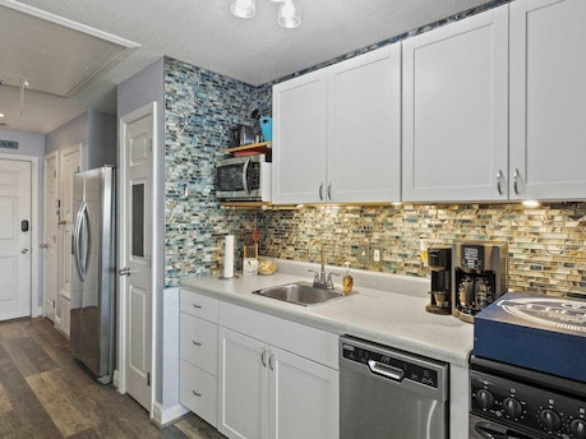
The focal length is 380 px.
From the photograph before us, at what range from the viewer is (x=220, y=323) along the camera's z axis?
2.32 meters

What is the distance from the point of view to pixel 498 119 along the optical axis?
4.65ft

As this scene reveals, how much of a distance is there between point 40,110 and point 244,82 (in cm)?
235

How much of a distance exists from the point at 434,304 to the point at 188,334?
5.37ft

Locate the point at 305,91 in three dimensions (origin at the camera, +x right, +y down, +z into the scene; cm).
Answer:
(8, -75, 218)

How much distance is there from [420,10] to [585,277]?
1456 mm

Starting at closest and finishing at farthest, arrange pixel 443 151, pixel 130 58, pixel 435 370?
pixel 435 370 → pixel 443 151 → pixel 130 58

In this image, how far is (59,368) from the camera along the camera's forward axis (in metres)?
3.57

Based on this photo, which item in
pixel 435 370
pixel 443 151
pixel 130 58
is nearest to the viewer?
pixel 435 370

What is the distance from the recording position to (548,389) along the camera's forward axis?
1056 millimetres

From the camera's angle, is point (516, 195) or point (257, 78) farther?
point (257, 78)

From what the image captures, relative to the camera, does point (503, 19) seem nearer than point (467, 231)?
Yes

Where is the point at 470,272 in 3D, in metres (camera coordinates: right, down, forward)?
(0.76, 0.22, 1.56)

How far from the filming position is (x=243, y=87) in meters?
3.01

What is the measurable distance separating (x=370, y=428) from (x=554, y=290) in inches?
38.3

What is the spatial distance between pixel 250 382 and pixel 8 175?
15.2 ft

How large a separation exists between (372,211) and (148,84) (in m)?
1.78

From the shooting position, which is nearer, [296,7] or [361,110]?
[296,7]

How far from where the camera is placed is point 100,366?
3.20m

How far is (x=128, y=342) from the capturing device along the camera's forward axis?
3.00m

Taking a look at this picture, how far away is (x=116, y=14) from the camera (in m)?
1.98

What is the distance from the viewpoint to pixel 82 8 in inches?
75.5

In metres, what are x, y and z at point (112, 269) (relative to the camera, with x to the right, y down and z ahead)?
(-1.43, 0.40, 3.21)
